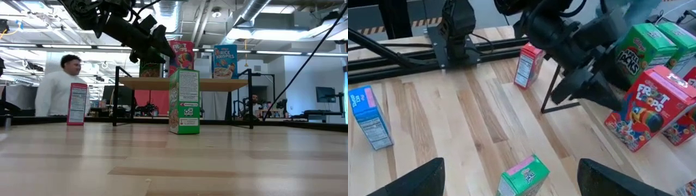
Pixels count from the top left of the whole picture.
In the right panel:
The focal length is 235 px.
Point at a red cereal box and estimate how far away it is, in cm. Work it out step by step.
Position in the image: (654, 108)
Opposite edges: (619, 139), (680, 79)
Apparent span = sqrt((680 - 619)**2 + (139 - 79)**2) = 86 px
Real span ~ 12.7 cm
Distance from the camera = focal length * real span / apparent span = 235 * 12.7 / 86 = 34.7 cm
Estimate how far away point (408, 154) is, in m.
0.522
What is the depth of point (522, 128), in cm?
59.0
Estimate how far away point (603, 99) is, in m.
0.359
